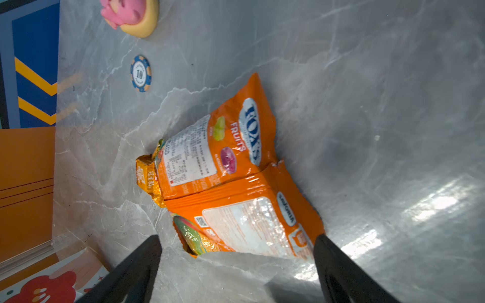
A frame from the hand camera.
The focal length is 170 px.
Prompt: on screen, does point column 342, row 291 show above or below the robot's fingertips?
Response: below

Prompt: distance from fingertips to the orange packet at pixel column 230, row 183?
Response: 4 centimetres

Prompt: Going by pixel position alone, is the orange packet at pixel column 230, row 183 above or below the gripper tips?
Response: above

